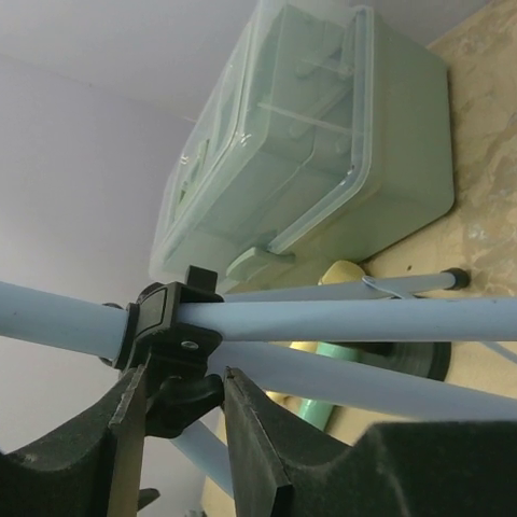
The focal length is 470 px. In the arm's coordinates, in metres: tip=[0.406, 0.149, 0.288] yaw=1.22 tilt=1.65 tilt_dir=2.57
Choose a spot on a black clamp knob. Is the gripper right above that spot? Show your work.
Black clamp knob: pixel (185, 404)
Going straight down, the gripper lands at: (214, 386)
Gap right in the image ~ -0.012 m
Gap up in the image ~ 0.001 m
Image right, in the arm's axes = (cos(yaw), sin(yaw)) = (cos(1.22), sin(1.22)) = (0.344, 0.939)
Image up, in the arm's axes = (-sin(yaw), cos(yaw)) = (-0.939, 0.344)
Move = gap right * image right + gap up * image up = -0.012 * (0.344, 0.939) + 0.001 * (-0.939, 0.344) = (-0.005, -0.011) m
Target = tip + move = (0.406, 0.149) + (-0.005, -0.011) = (0.401, 0.138) m
Length of the move = sqrt((-0.005)**2 + (-0.011)**2) = 0.012 m
Lined up (within 0.02 m)? 0.012 < 0.02, so yes
